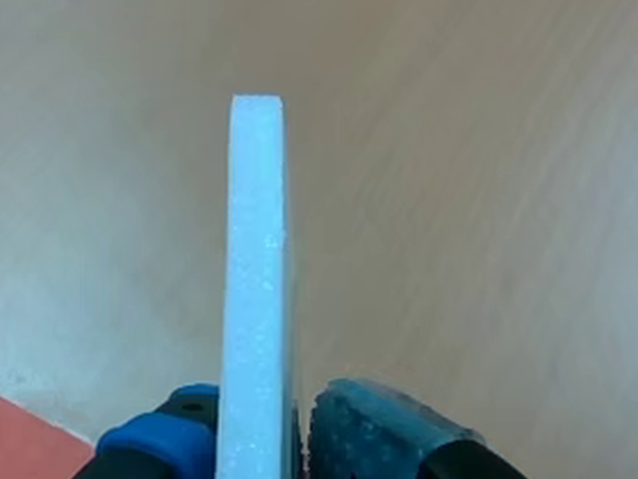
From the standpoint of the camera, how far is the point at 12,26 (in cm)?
23.3

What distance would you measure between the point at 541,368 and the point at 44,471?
10.0 centimetres

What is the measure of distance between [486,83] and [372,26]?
0.033 metres

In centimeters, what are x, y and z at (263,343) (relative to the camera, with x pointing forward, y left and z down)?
(9.7, 0.6, 1.1)

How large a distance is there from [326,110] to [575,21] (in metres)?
0.072

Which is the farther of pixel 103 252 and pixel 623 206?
pixel 623 206

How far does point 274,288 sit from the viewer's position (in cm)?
10.1

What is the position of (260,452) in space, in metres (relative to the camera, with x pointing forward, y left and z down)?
(0.090, 0.006, 0.022)

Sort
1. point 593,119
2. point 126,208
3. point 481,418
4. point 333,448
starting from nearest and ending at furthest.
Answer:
point 333,448
point 481,418
point 126,208
point 593,119

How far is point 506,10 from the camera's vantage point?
0.249 meters

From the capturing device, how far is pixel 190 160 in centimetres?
21.0

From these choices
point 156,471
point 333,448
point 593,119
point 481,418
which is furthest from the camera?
point 593,119

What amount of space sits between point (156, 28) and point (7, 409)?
0.112m

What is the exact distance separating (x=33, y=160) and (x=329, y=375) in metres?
0.086

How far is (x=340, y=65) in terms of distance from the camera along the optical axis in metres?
0.232

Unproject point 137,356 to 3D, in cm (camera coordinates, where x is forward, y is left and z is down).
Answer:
(17.7, 3.7, 2.3)

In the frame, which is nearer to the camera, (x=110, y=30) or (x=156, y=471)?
(x=156, y=471)

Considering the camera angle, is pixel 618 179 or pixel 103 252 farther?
pixel 618 179

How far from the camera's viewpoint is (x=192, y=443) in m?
0.099

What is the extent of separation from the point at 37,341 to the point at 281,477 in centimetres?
10.3

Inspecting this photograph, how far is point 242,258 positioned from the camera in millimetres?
104

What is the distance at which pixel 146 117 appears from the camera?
0.217 meters

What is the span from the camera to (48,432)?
16.5 cm
